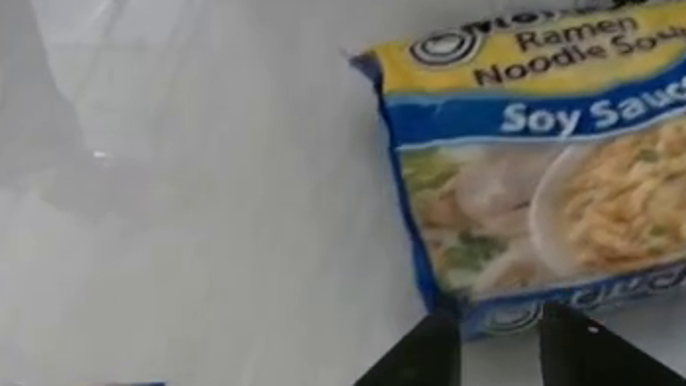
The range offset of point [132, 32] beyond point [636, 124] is 5 inches.
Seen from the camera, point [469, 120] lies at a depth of 7 inches.
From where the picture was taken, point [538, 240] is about 5 inches away.
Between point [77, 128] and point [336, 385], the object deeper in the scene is point [77, 128].
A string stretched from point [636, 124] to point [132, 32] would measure 8 inches.
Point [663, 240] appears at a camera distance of 5 inches.
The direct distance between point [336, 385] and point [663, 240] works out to 3 inches.
